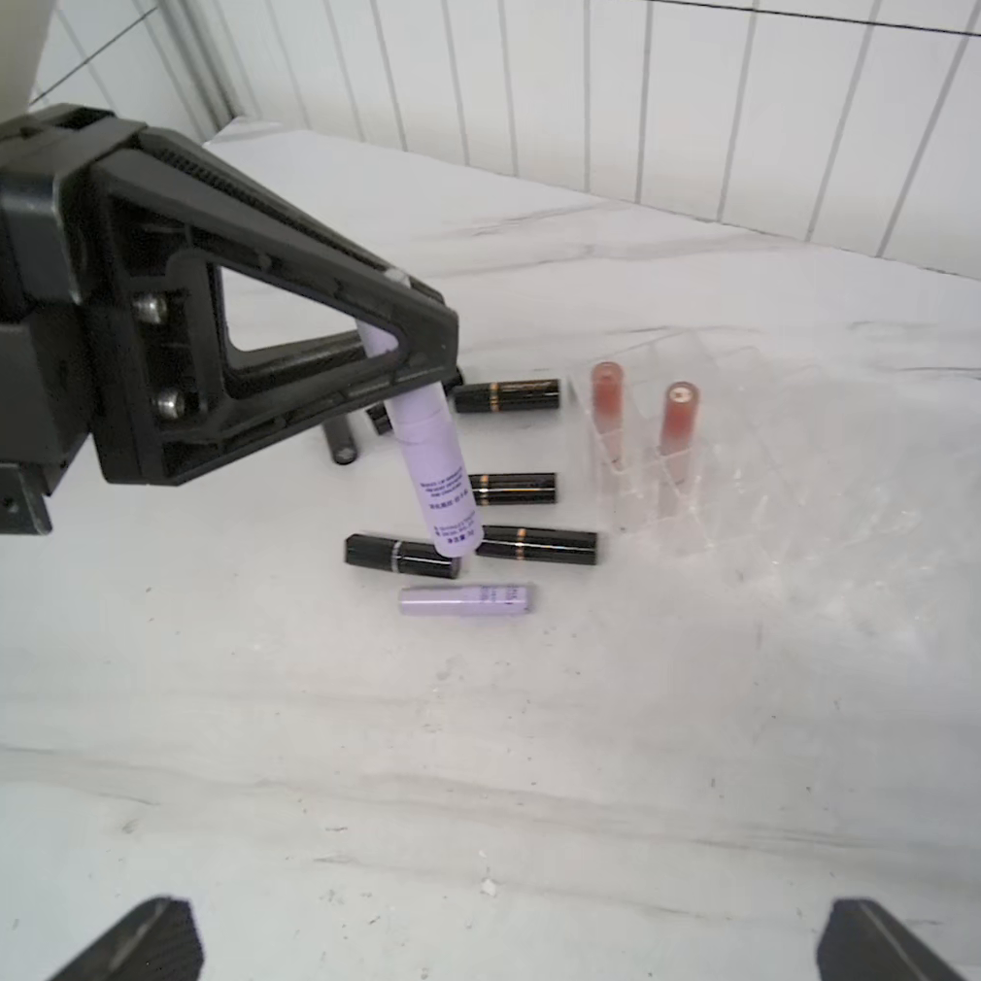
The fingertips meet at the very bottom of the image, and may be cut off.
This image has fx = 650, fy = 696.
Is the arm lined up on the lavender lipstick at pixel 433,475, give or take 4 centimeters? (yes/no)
yes
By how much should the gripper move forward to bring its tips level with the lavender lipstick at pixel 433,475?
I'd say 6 inches.
